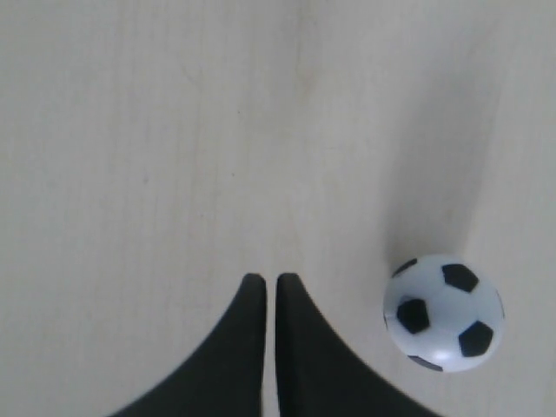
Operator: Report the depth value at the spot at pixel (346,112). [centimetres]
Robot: About 14.2 cm.
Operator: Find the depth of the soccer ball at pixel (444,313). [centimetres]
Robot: Around 12.0 cm.
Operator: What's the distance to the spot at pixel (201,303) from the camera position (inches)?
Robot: Approximately 5.7 in.
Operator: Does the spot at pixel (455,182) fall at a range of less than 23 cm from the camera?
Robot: yep
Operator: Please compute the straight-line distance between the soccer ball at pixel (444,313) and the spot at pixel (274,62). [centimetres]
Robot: I get 9.0 cm.
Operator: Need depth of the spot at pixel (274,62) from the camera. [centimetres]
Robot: 13.6 cm, roughly.
